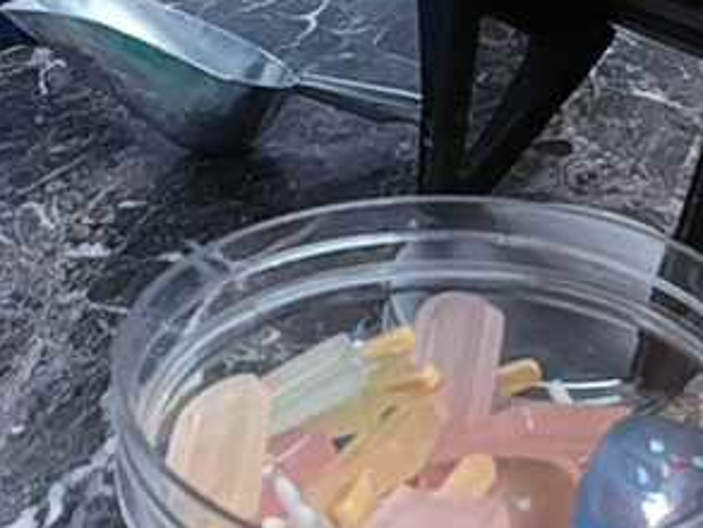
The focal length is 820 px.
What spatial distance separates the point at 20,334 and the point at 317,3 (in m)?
0.336

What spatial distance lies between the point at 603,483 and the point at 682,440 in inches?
0.45

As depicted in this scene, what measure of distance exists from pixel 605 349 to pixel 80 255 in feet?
0.593

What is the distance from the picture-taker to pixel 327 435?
9.8cm

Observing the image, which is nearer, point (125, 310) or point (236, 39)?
point (125, 310)

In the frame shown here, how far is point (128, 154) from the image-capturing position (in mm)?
309

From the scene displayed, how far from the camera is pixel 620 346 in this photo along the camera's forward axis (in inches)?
4.30

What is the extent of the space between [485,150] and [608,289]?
124mm

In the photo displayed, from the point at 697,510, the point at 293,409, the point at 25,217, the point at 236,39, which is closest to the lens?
the point at 697,510

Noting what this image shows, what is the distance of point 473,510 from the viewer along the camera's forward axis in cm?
8.6

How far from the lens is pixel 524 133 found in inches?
9.23

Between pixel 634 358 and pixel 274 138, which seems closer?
pixel 634 358

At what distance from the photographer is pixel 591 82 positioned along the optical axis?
0.357 metres

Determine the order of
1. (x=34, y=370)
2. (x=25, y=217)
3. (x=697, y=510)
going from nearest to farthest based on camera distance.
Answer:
(x=697, y=510), (x=34, y=370), (x=25, y=217)

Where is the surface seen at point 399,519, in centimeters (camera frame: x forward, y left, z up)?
(8.6, -0.5, -2.7)

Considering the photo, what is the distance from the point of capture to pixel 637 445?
0.089m

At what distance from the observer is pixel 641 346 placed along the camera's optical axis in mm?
108

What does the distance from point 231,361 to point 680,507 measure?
60mm

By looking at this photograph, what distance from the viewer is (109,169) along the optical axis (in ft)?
0.973

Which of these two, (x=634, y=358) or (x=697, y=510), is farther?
(x=634, y=358)

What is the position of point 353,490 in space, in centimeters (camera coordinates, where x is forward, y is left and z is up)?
(9.1, 0.0, -2.5)

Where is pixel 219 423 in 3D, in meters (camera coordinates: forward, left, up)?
(0.100, 0.016, -0.020)

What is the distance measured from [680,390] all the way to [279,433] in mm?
52
